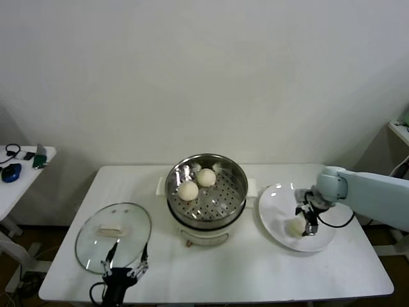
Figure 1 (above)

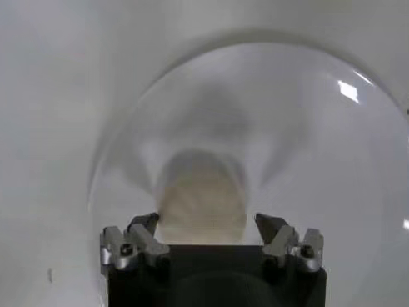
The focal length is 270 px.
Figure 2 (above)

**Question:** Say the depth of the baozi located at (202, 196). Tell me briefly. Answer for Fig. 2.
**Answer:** About 0.256 meters from the camera.

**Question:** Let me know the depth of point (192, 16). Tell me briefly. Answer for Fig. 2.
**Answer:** Approximately 0.250 meters.

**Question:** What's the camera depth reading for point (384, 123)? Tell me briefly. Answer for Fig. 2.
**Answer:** Estimated at 0.268 meters.

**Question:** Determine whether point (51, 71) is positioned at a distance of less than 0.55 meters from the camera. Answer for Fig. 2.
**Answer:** Yes

